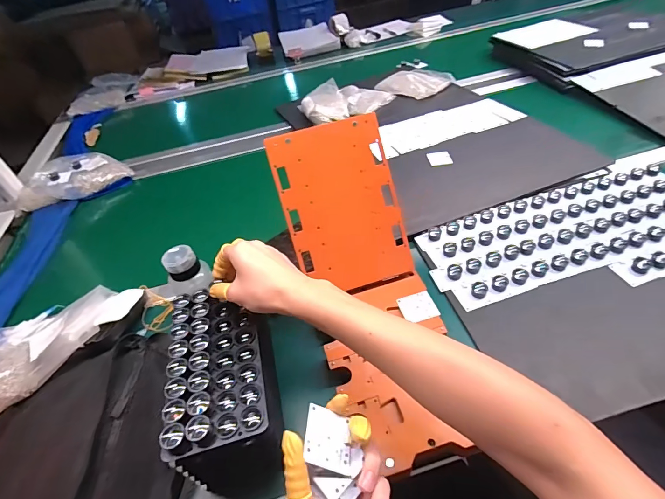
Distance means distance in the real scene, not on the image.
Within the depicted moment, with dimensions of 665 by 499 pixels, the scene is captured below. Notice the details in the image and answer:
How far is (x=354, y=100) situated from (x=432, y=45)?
628mm

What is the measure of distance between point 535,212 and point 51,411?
2.526 feet

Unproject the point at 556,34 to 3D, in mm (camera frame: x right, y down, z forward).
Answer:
(633, -608, 1020)

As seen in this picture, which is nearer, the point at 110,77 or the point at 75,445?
the point at 75,445

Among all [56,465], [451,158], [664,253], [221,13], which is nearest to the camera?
[56,465]

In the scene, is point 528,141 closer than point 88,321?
No

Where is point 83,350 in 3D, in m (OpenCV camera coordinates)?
(-0.351, 0.143, 0.508)

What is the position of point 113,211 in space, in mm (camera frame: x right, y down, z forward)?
(-548, -94, 902)

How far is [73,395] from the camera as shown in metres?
0.460

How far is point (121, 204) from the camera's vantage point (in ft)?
2.987

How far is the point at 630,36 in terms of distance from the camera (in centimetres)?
95.8

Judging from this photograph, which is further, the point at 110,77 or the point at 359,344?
the point at 110,77

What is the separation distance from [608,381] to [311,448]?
0.368 meters

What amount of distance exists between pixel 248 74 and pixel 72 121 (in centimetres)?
62.0

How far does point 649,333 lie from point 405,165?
491 mm

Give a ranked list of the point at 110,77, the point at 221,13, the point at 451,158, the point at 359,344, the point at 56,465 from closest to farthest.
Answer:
the point at 359,344 → the point at 56,465 → the point at 451,158 → the point at 110,77 → the point at 221,13

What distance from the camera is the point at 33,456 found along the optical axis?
1.347 feet

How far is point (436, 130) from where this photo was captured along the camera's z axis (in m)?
0.854

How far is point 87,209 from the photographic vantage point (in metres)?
0.864

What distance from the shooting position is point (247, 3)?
2199mm

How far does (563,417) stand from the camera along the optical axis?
0.802 feet

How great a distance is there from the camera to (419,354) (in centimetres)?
29.3

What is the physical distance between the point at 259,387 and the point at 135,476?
0.640 feet
